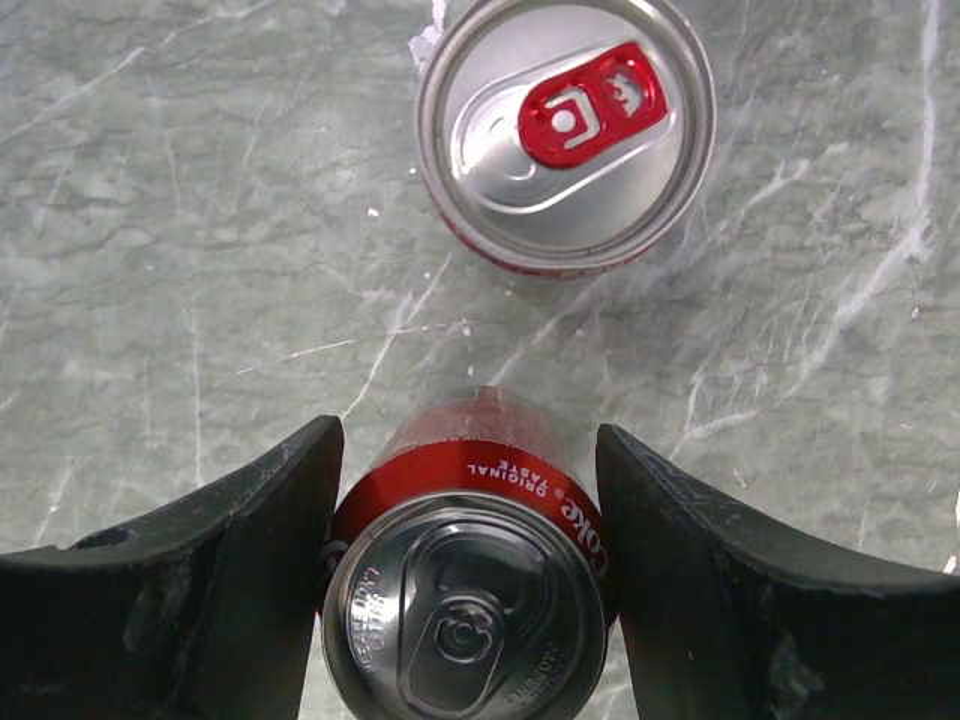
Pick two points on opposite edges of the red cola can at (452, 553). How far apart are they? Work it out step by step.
Real span ≈ 5.6 cm
Opposite edges: (324, 553), (609, 553)
Apparent span = 609 - 324 = 285 px
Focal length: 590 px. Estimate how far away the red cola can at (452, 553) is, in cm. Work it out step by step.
Depth = focal length · real span / apparent span = 590 · 5.6 / 285 = 11.6 cm
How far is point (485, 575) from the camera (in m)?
0.106
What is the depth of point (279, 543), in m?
0.100
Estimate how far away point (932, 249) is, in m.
0.222
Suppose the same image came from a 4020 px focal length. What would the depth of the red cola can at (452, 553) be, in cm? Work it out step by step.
Depth = focal length · real span / apparent span = 4020 · 5.6 / 285 = 79.0 cm
